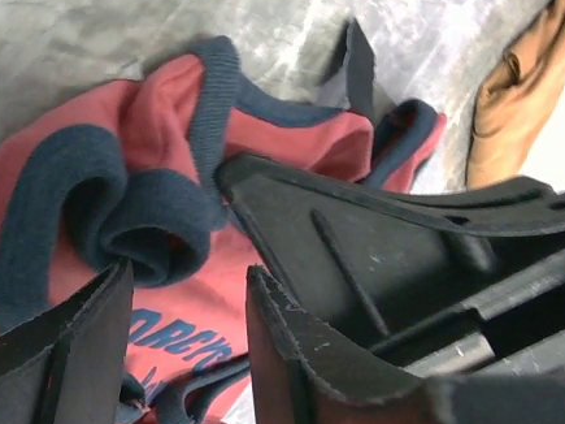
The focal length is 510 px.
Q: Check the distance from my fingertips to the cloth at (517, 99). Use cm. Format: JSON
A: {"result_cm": 40.9}
